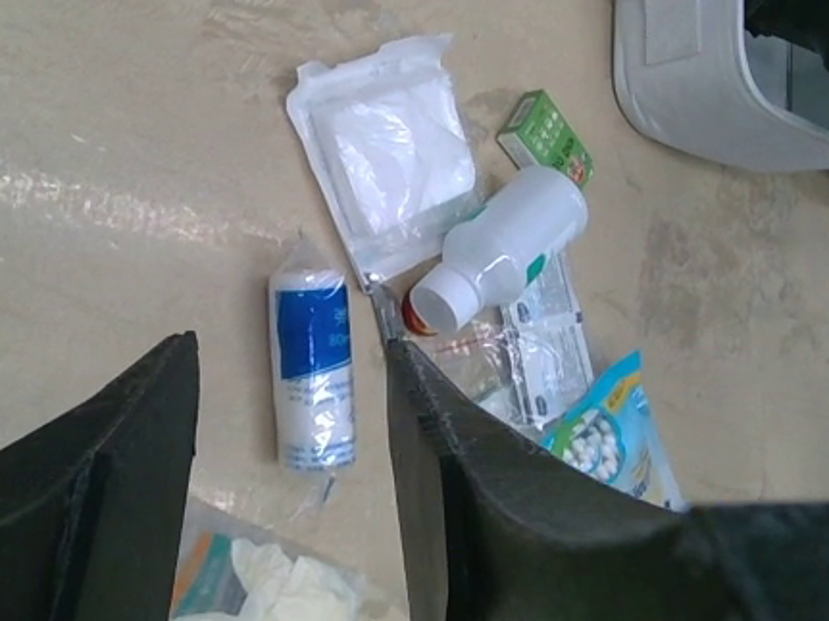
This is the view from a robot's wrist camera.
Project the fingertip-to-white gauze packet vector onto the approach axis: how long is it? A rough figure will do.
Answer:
about 18 cm
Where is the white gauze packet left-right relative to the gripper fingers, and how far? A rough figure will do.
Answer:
right by 3 cm
